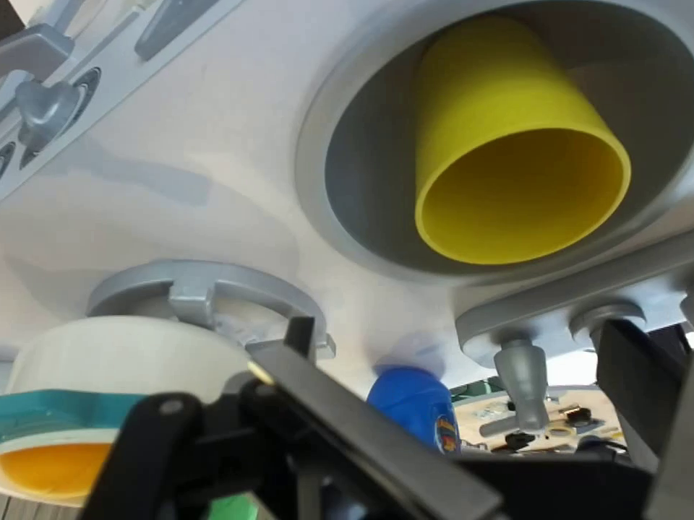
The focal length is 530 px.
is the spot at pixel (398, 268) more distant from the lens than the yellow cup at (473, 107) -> Yes
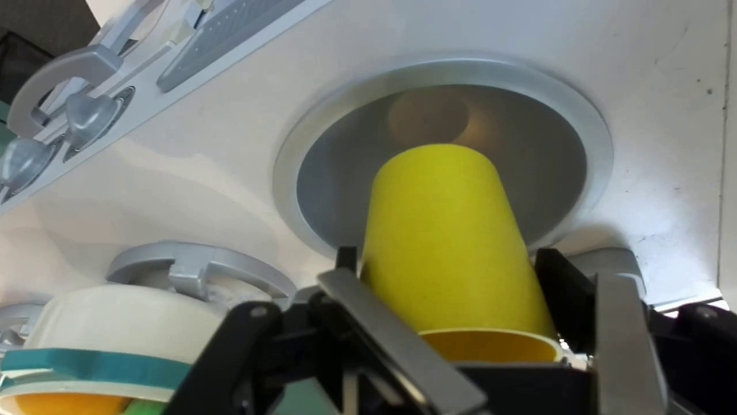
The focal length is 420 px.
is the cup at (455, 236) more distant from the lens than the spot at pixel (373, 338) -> Yes
